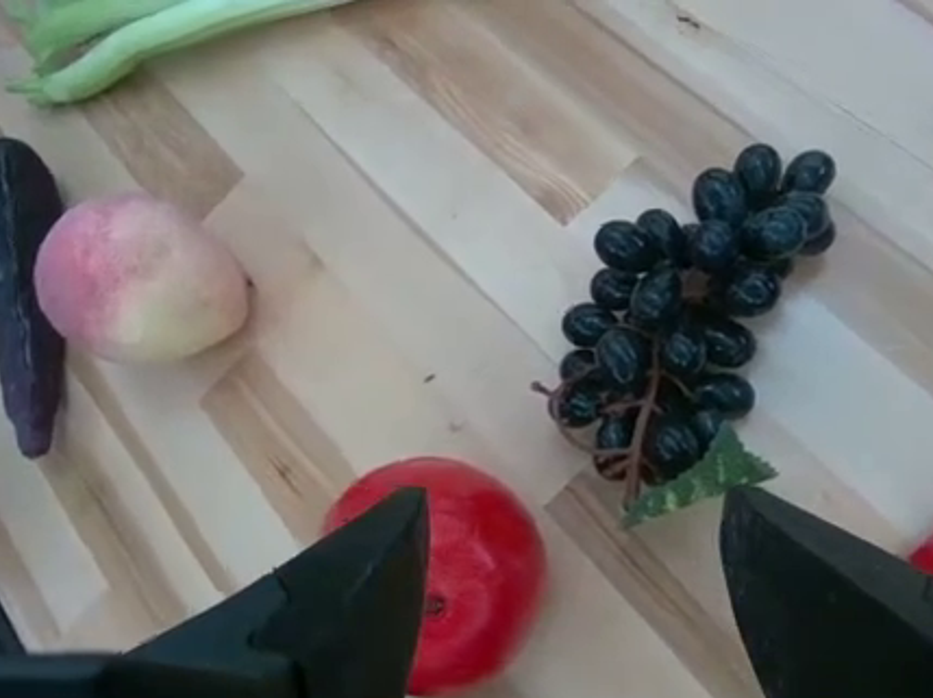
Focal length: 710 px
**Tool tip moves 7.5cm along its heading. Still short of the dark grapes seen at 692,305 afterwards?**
Yes

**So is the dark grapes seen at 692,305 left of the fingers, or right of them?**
Should be right.

